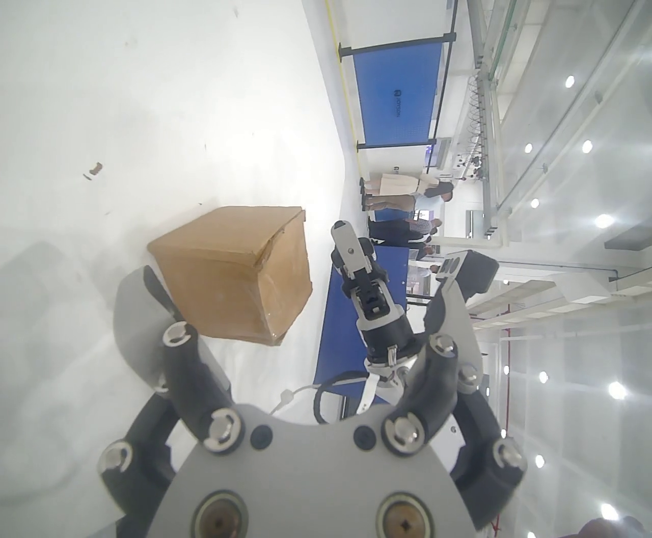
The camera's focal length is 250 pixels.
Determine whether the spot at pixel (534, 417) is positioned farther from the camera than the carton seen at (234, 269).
Yes
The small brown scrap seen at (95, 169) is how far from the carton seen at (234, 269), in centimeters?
The distance is about 9.1 centimeters.
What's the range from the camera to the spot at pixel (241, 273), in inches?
Its depth is about 5.3 inches.
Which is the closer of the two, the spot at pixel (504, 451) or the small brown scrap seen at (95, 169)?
The spot at pixel (504, 451), by the look of it.
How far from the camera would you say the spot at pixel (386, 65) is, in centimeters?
The depth is 258.1 centimeters.
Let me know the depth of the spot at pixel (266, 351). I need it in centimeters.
Somewhere near 33.0 centimeters.
